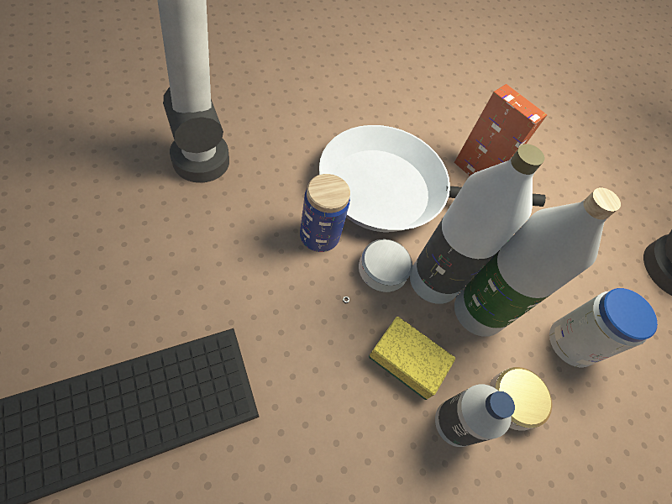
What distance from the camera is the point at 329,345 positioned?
65.3 centimetres

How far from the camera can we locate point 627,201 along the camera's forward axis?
893 mm

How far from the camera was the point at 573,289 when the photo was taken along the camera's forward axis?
76.5 centimetres

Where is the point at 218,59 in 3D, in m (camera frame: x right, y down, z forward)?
(-0.253, -0.416, 0.932)

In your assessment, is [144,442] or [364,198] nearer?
[144,442]

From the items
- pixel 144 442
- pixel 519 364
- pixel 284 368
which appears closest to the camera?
pixel 144 442

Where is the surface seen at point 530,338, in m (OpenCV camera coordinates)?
(0.318, 0.141, 0.706)

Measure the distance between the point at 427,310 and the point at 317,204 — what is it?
0.835 feet

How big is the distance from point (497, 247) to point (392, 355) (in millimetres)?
209

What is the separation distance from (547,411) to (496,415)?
0.17 meters

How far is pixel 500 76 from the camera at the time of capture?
3.412 ft

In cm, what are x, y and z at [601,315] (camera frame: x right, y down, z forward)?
(36.7, 8.8, 60.0)

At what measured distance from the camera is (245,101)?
881mm

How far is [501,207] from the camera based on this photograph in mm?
501

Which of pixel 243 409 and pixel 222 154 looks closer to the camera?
pixel 243 409

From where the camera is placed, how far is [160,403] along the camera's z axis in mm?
565

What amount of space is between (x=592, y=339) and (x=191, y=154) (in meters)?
0.69

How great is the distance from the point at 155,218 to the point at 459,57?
0.81m

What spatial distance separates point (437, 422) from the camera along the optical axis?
611mm

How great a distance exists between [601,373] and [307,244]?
51.5cm

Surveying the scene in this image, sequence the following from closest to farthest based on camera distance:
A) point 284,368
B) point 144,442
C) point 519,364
1. point 144,442
2. point 284,368
3. point 519,364

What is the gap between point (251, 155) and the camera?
813 mm

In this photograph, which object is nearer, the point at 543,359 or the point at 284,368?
the point at 284,368
